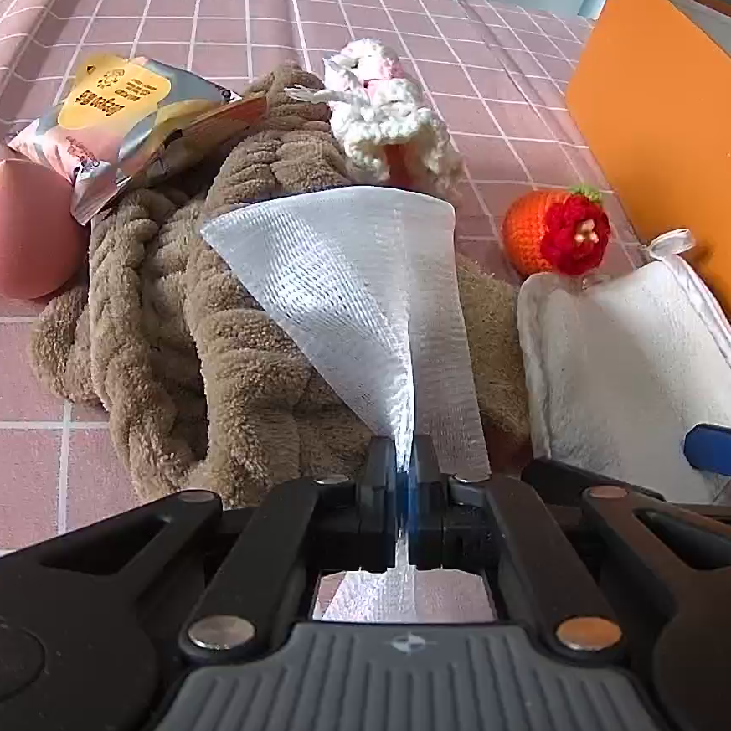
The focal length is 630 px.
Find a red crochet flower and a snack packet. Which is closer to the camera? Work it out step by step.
Red crochet flower: at (560, 234), depth ≈ 25.6 cm
Snack packet: at (129, 120), depth ≈ 22.4 cm
Compare the depths: 22.4 < 25.6
Closer: snack packet
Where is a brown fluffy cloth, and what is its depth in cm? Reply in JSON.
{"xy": [171, 313], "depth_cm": 17.6}
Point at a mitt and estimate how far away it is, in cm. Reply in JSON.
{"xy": [631, 363], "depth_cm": 24.0}
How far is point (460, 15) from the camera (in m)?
0.507
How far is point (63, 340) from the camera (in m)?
0.192
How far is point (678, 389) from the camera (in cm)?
23.9
